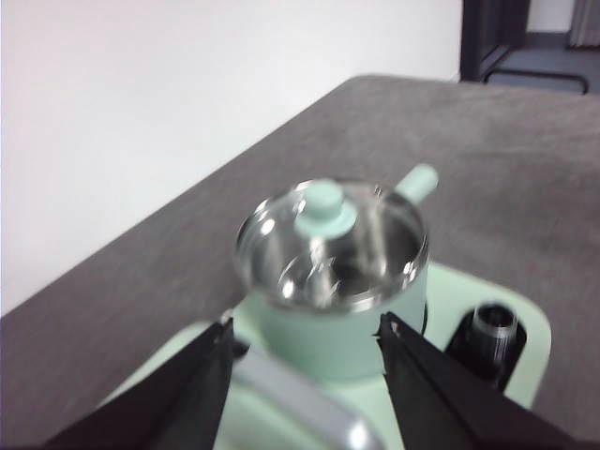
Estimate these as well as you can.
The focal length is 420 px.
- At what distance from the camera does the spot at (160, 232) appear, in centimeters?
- approx. 64.2 centimeters
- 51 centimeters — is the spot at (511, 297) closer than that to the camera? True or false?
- true
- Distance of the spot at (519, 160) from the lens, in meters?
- approx. 0.644 meters
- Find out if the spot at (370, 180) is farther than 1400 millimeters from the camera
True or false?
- false
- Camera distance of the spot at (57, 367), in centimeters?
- approx. 47.3 centimeters
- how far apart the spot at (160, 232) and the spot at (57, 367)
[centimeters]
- approx. 22.9 centimeters
